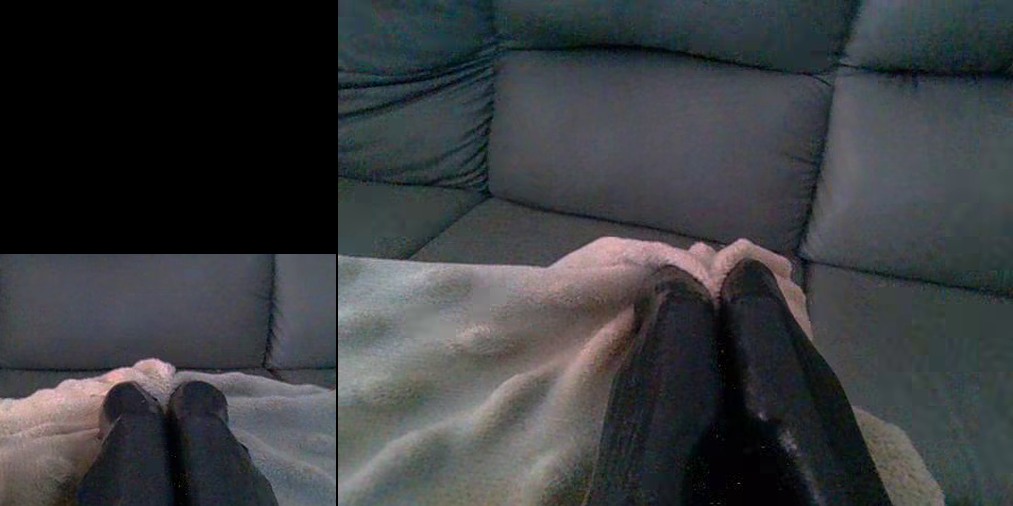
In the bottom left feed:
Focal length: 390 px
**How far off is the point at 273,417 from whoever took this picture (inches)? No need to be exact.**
Estimated at 5 in.

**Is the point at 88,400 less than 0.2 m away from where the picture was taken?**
yes

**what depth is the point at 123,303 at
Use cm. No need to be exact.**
Looks like 70 cm.

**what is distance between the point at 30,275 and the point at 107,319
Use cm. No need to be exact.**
16 cm or so.

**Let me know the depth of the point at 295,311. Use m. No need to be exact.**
The camera is 0.79 m from the point at 295,311.

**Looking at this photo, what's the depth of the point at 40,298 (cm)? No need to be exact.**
Looks like 68 cm.

